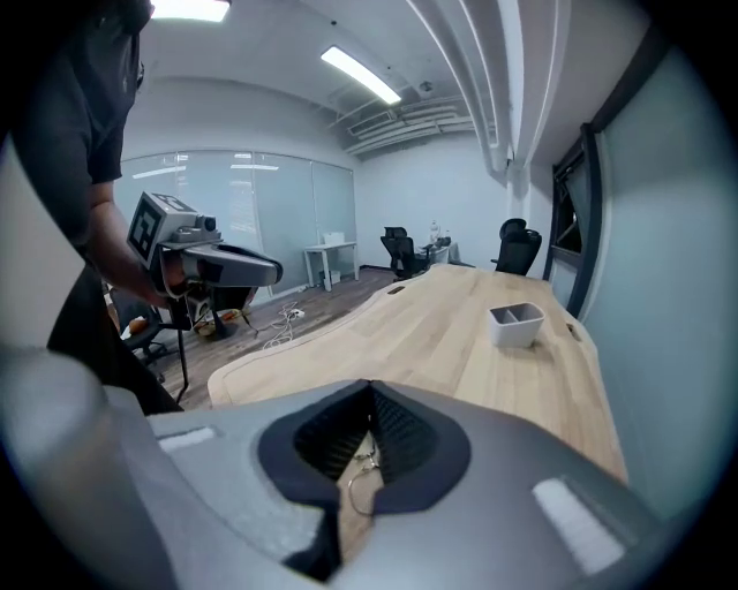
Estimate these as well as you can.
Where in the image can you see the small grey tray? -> (516, 324)
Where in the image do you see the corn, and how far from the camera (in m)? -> not found
